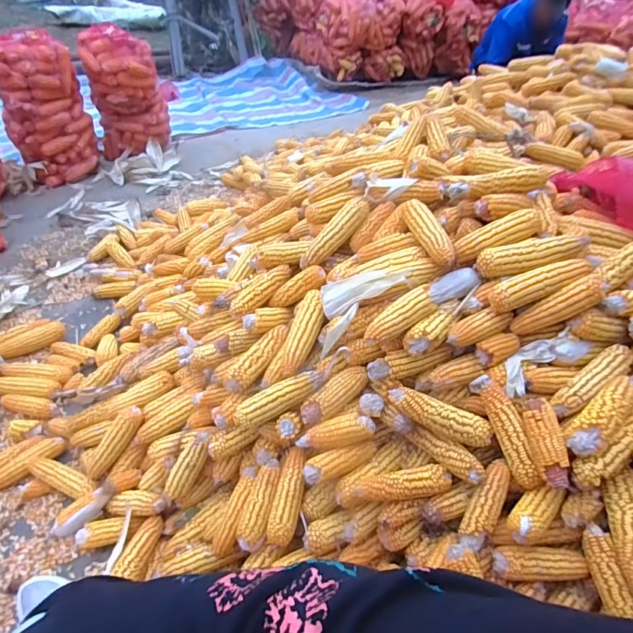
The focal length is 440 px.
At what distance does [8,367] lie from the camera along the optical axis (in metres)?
0.88

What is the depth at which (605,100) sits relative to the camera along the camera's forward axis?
3.926ft

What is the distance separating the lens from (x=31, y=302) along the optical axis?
1.02m

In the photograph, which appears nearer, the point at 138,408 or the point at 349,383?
the point at 349,383

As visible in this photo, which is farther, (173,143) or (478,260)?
(173,143)

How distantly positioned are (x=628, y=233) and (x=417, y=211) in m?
0.33

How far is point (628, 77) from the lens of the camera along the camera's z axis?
1.21 metres

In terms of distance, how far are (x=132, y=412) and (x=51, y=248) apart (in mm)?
614

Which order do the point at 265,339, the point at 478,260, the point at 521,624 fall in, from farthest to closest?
the point at 265,339
the point at 478,260
the point at 521,624

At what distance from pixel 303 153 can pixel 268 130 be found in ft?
1.35

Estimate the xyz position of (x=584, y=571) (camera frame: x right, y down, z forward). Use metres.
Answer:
(0.350, 0.334, 0.577)

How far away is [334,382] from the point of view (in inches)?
27.97

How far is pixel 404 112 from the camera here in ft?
4.75

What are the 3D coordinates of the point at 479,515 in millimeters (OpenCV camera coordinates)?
(229, 280, 618)

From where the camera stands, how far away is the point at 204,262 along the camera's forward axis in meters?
1.09

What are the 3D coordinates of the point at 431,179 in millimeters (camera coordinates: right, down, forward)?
(208, -247, 824)

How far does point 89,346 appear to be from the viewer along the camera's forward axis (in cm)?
99.8

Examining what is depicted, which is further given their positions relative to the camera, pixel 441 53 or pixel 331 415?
pixel 441 53

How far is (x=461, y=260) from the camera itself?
732 millimetres

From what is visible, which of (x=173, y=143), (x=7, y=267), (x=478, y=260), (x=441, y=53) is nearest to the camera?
(x=478, y=260)

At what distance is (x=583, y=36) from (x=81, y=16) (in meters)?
2.24

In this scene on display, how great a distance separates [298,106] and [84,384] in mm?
1520

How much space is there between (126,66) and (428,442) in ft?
4.20
